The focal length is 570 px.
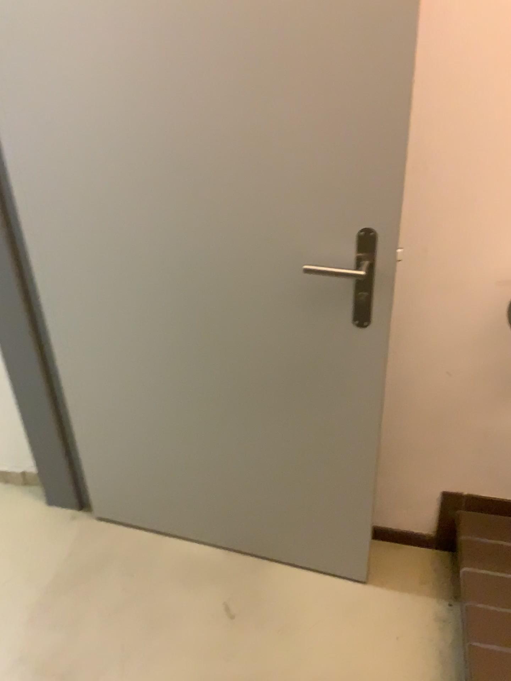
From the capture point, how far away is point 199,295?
138 centimetres

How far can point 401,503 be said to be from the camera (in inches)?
68.7

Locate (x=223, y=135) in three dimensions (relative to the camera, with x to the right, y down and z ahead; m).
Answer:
(-0.06, -0.40, 1.16)

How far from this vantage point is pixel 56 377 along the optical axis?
5.59 feet

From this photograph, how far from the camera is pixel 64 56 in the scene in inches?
47.1

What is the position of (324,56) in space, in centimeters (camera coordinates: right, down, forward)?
(13, -50, 104)

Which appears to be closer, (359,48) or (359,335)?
(359,48)

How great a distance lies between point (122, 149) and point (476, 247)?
0.83m

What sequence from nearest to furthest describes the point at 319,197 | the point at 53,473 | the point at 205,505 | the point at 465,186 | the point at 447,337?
the point at 319,197
the point at 465,186
the point at 447,337
the point at 205,505
the point at 53,473

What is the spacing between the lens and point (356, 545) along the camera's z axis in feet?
5.47

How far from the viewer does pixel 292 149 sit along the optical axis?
1.13 meters

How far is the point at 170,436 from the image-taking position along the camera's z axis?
1651mm

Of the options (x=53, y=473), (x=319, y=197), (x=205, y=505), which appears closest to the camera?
(x=319, y=197)

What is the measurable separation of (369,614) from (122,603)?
71cm

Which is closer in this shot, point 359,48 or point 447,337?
point 359,48

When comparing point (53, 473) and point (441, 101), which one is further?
point (53, 473)

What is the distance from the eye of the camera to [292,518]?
5.44ft

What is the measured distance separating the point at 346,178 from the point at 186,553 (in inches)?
50.1

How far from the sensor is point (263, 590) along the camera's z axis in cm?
168

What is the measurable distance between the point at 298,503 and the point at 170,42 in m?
1.20

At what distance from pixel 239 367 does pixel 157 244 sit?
365mm

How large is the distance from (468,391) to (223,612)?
0.92 metres

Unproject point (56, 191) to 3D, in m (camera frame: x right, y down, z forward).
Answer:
(-0.48, -0.34, 1.37)
